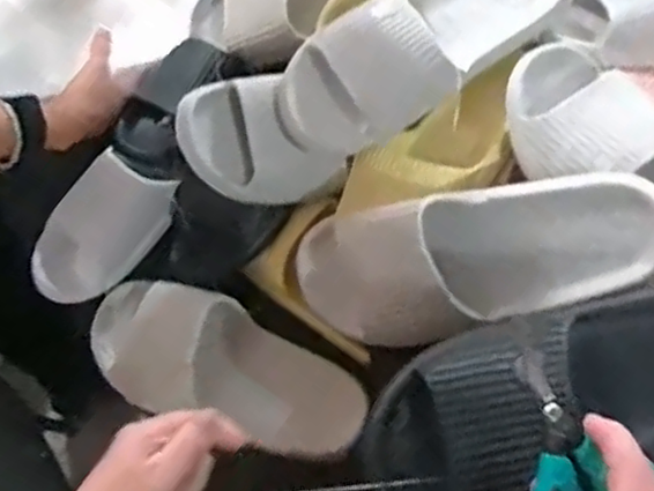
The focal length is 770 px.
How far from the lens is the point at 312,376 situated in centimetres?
66.6

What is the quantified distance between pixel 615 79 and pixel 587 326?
9.07 inches

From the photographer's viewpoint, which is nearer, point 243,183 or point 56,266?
point 243,183

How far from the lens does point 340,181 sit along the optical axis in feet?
2.278

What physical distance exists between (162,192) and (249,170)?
124 millimetres

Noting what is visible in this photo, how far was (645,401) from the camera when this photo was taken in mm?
470

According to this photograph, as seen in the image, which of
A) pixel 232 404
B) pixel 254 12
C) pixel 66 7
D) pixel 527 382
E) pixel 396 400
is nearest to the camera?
pixel 527 382

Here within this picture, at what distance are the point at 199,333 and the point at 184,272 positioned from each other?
0.092 metres

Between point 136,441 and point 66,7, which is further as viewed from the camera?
point 66,7

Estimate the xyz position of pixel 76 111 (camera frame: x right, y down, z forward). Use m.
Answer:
(-0.246, -0.132, 0.776)

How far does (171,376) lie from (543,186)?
13.34 inches

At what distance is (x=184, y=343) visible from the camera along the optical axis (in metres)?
0.657

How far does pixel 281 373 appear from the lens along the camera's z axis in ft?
2.182

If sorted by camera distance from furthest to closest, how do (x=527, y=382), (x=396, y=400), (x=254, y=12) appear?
(x=254, y=12), (x=396, y=400), (x=527, y=382)

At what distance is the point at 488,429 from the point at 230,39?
461mm

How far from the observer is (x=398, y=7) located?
60.8 centimetres

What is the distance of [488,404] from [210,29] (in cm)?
52.3

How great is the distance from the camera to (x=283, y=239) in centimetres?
69.9

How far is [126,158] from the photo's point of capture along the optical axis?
753 mm

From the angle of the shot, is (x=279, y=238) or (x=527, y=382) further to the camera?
(x=279, y=238)

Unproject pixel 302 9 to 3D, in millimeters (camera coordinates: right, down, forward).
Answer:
(-25, -238, 777)

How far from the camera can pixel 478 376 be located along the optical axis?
0.460m

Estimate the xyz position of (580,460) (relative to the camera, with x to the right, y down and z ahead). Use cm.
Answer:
(13.5, 11.5, 41.0)
